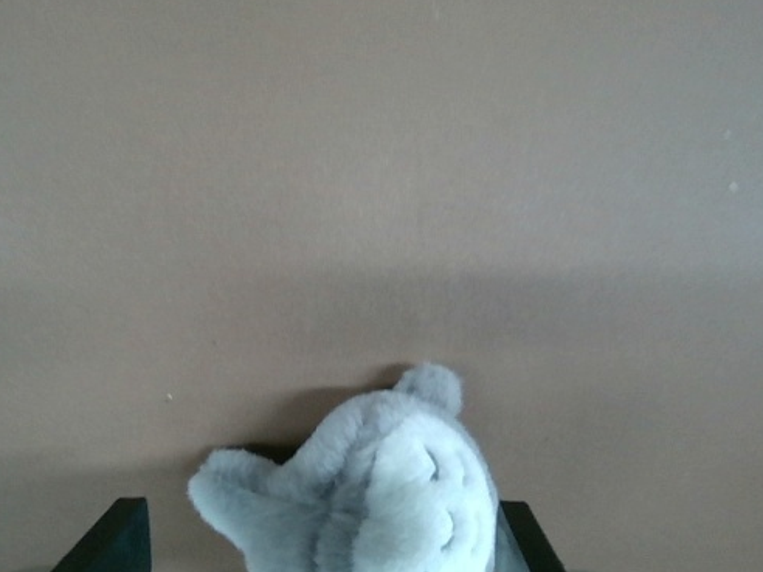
**Is the gripper pointing at the plush toy near (363, 535) tightly enough, meaning within 0.028 metres? (yes/no)**
yes

**Tell me how far into the scene the plush toy near (363, 535) sits, measured from the camera. Give it in metres.**
I'd say 0.17 metres.

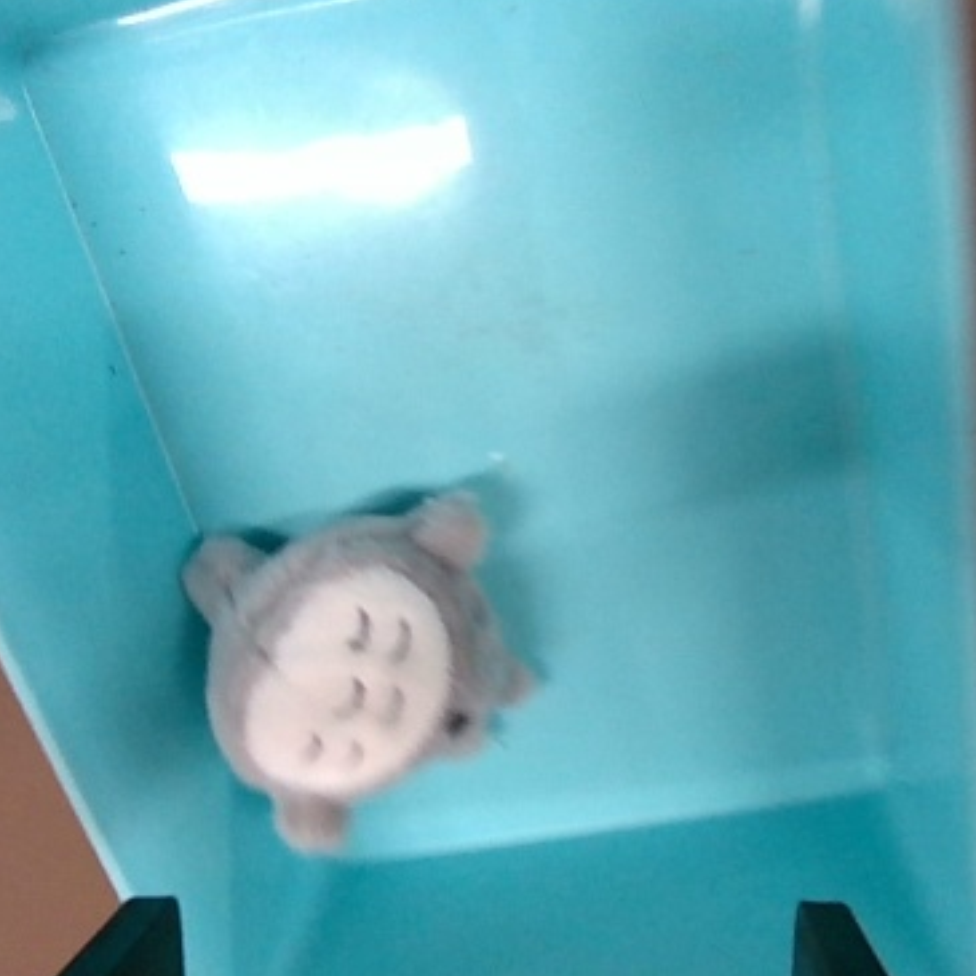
**Is the gripper pointing at the grey plush toy near (359, 664) tightly enough, meaning within 0.02 metres? (yes/no)**
no

**Tell me how far into the scene the blue container near (191, 223) sits, measured from the camera. Give it in metres.**
I'd say 0.31 metres.

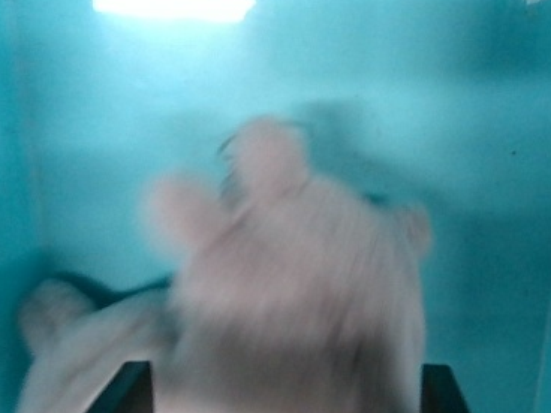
**Tell me how far into the scene the plush near (282, 338) sits, measured from the camera. Give it in metres.**
I'd say 0.16 metres.

